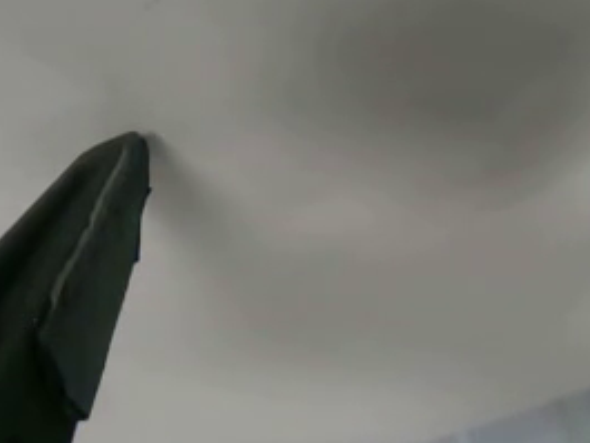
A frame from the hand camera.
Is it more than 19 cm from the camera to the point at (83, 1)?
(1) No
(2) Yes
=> 1
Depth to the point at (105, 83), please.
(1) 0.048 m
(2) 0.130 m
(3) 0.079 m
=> 2
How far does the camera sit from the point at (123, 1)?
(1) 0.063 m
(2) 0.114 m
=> 2
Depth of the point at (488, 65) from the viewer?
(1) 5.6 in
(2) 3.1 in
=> 1
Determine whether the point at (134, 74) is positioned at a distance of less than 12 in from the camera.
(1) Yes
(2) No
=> 1
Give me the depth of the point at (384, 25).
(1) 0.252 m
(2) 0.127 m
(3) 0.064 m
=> 2
